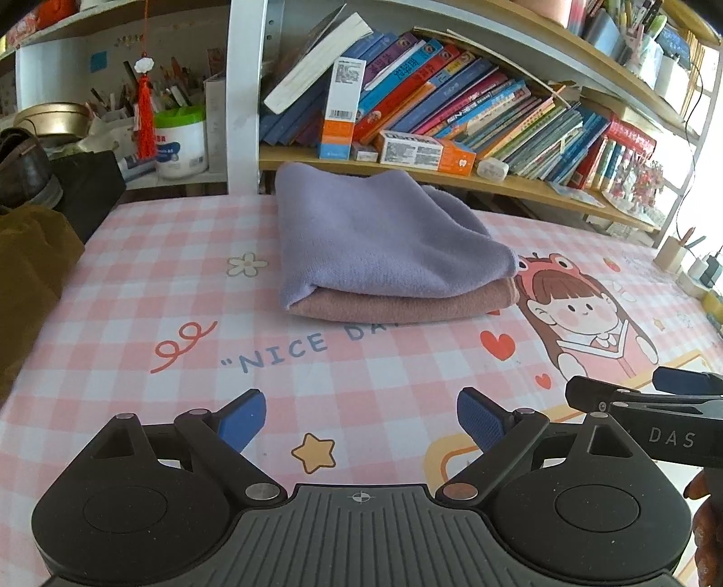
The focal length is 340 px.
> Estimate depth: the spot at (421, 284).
0.239 m
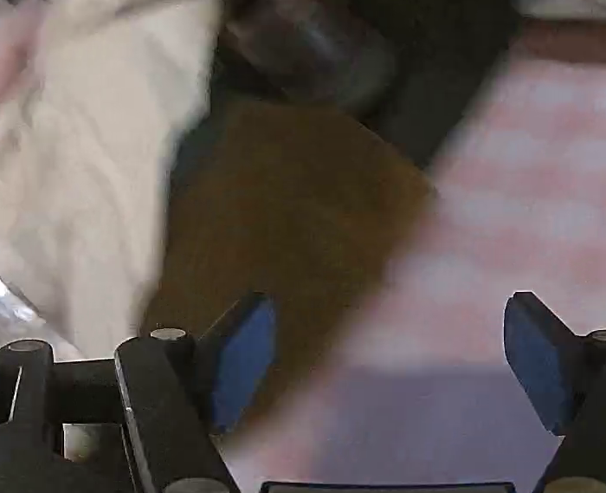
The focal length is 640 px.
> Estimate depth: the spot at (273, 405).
0.348 m
